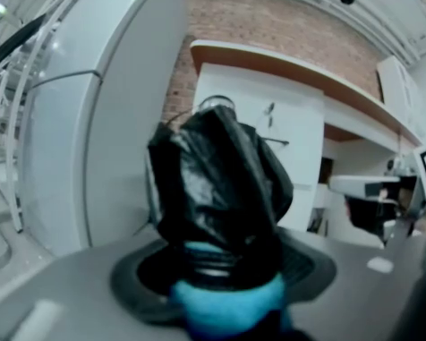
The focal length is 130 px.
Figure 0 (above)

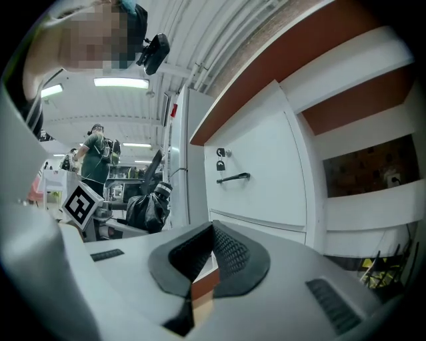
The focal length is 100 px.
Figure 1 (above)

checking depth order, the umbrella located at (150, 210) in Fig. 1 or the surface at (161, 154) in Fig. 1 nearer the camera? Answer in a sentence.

For the umbrella located at (150, 210) in Fig. 1 versus the surface at (161, 154) in Fig. 1, closer to the camera is the umbrella located at (150, 210) in Fig. 1.

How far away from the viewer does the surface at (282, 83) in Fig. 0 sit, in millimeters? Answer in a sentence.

In camera coordinates, the surface at (282, 83) in Fig. 0 has a depth of 259 mm.

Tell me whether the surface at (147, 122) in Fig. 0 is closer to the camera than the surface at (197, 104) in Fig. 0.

no

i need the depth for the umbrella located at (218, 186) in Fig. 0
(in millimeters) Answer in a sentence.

Seen from the camera, the umbrella located at (218, 186) in Fig. 0 lies at a depth of 62 mm.

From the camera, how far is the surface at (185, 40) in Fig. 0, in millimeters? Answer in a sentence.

From the lens, the surface at (185, 40) in Fig. 0 is about 760 mm away.

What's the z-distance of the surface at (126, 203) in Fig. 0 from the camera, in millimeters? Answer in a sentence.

The distance from the camera to the surface at (126, 203) in Fig. 0 is 556 mm.

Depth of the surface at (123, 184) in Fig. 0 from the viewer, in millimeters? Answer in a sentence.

Along the camera's viewing axis, the surface at (123, 184) in Fig. 0 is 520 mm out.

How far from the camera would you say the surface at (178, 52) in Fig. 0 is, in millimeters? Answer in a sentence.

Measured from the camera, the surface at (178, 52) in Fig. 0 is 702 mm away.

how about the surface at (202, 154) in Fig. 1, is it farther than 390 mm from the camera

yes

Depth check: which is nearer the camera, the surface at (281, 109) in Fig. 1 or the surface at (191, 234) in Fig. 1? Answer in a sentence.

Out of the surface at (281, 109) in Fig. 1 and the surface at (191, 234) in Fig. 1, closest to the camera is the surface at (191, 234) in Fig. 1.

